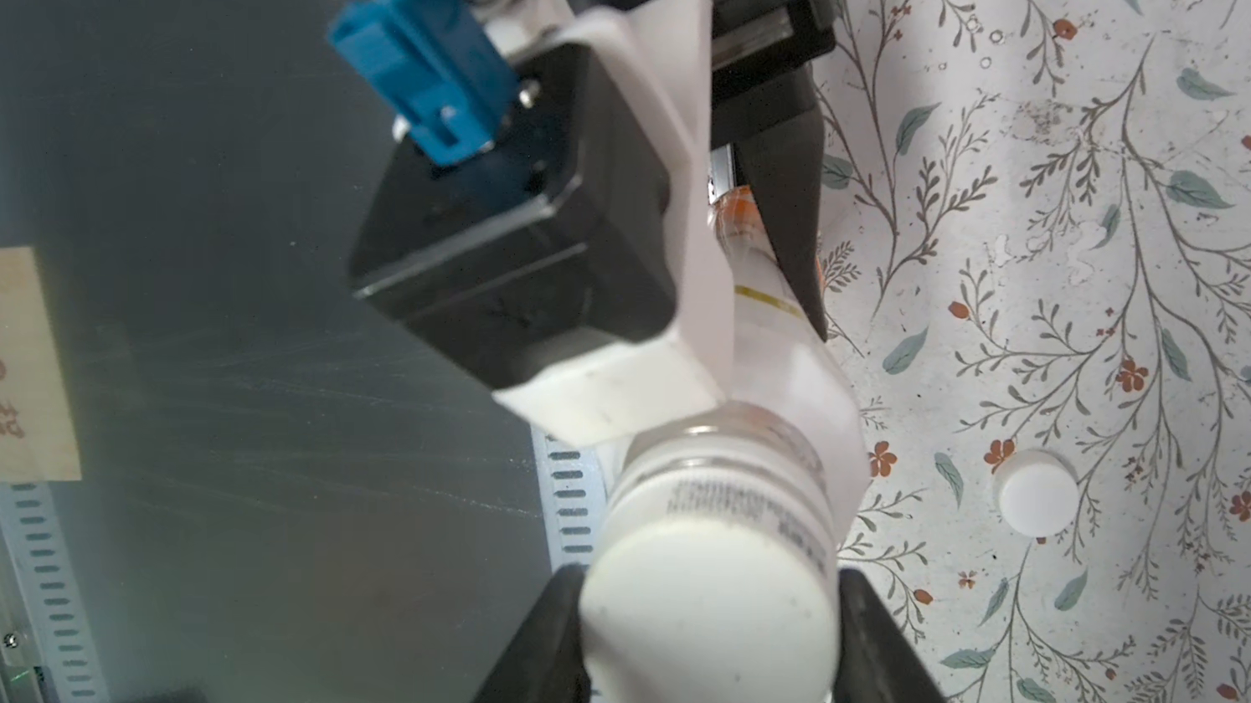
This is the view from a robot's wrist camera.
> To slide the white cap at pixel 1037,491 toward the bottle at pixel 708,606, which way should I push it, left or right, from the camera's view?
Left
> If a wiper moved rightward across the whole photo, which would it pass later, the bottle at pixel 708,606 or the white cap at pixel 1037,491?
The white cap
